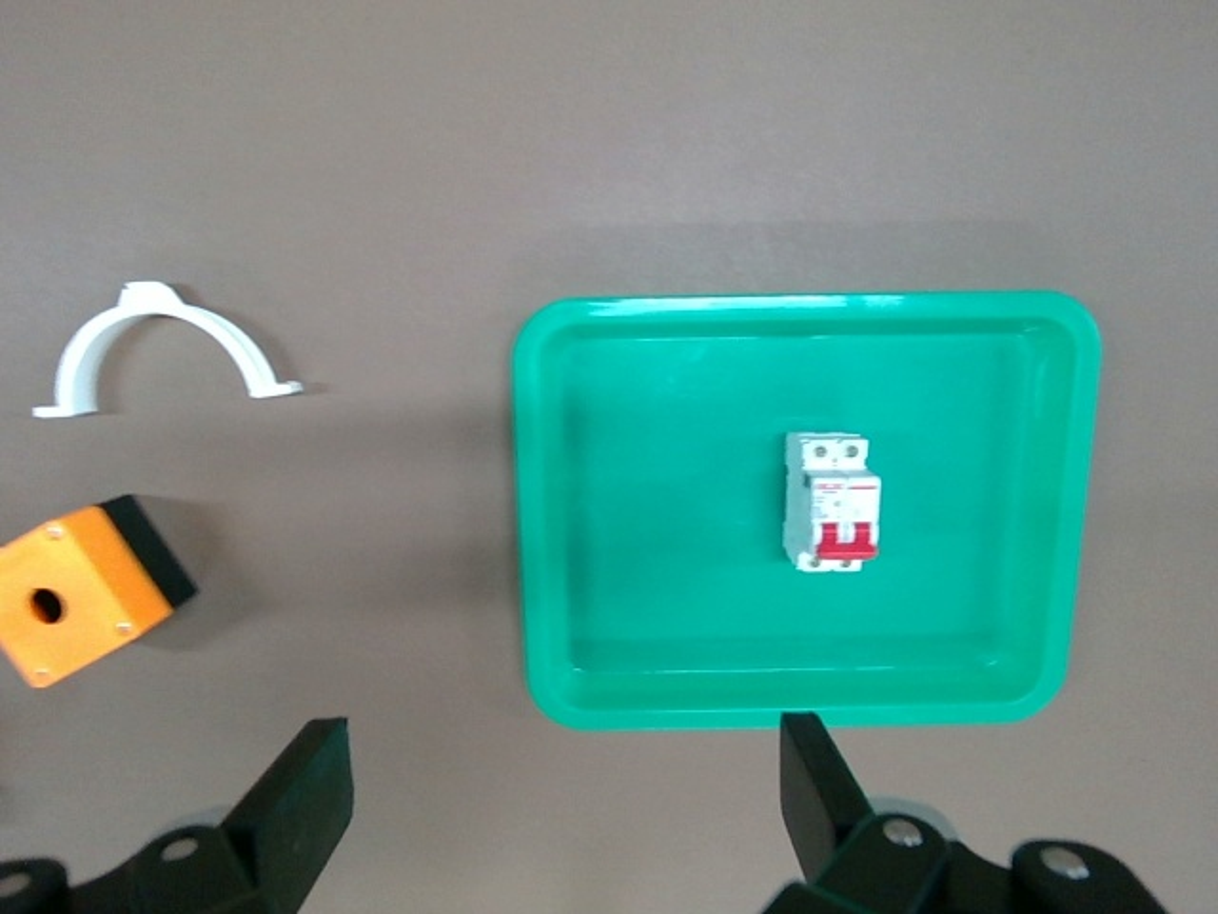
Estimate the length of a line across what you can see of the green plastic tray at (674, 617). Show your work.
Real size ≈ 32.9 cm
Edges: (520, 514), (1083, 505)
Apparent size = √((1083 − 520)² + (514 − 505)²) = 563 px
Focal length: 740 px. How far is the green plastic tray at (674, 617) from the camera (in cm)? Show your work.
Depth = focal length × real size / apparent size = 740 × 32.9 / 563 = 43.2 cm
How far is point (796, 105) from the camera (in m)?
0.412
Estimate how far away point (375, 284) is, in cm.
43.2
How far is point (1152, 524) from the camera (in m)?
0.459
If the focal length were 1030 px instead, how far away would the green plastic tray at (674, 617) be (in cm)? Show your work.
Depth = focal length × real size / apparent size = 1030 × 32.9 / 563 = 60.2 cm
